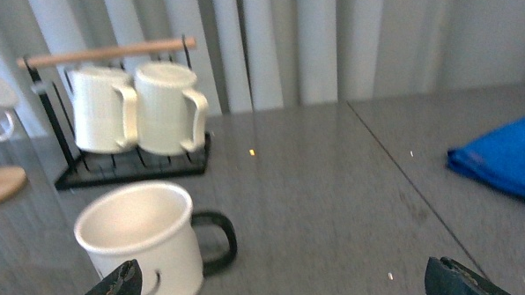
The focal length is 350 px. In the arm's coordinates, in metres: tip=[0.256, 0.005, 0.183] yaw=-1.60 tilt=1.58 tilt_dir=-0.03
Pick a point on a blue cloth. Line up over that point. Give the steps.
Blue cloth: at (494, 159)
Spot straight below the gripper: below the image
Gap right in the image: about 0.276 m
Gap up in the image: about 0.305 m
Image right, in the arm's axes = (cos(yaw), sin(yaw)) = (cos(-1.60), sin(-1.60)) = (-0.029, -1.000)
Image up, in the arm's axes = (-sin(yaw), cos(yaw)) = (1.000, -0.029)
Move = gap right * image right + gap up * image up = 0.276 * (-0.029, -1.000) + 0.305 * (1.000, -0.029) = (0.297, -0.285) m
Goal = tip + move = (0.256, 0.005) + (0.297, -0.285) = (0.553, -0.280) m
Distance to move = sqrt(0.297^2 + (-0.285)^2) = 0.412 m
Lined up before moving (within 0.02 m)? 0.412 >= 0.02, so no
